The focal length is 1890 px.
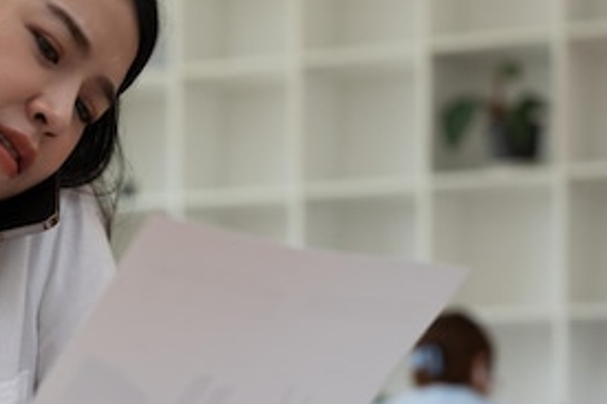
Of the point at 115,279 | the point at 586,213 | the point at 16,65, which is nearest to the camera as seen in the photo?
the point at 115,279

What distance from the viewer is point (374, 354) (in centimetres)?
125

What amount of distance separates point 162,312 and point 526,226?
19.4 ft

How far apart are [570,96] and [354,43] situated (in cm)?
98

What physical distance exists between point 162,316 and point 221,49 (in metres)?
6.34

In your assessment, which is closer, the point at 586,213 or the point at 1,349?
the point at 1,349

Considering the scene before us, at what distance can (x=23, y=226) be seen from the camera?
1781mm

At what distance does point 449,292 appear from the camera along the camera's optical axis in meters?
1.23

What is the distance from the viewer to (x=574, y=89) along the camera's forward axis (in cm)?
664

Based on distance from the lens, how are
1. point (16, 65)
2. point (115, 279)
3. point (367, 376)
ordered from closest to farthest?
point (115, 279)
point (367, 376)
point (16, 65)

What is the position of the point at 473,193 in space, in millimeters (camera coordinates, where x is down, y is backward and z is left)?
(-31, -6933, -615)

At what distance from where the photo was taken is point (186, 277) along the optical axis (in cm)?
103

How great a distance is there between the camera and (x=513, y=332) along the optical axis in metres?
6.88

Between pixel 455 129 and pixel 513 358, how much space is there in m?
0.85

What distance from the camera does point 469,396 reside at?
4.55 metres

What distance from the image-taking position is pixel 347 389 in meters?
1.26

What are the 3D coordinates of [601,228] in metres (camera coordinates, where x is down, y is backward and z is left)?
(0.10, -6.77, -1.05)

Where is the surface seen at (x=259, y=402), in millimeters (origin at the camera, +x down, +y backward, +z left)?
(126, -1185, 28)

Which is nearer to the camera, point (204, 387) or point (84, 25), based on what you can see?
point (204, 387)

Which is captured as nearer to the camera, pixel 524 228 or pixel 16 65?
pixel 16 65

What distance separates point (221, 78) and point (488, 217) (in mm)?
1114

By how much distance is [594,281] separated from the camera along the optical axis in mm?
6732

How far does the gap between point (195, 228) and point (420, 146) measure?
5765mm
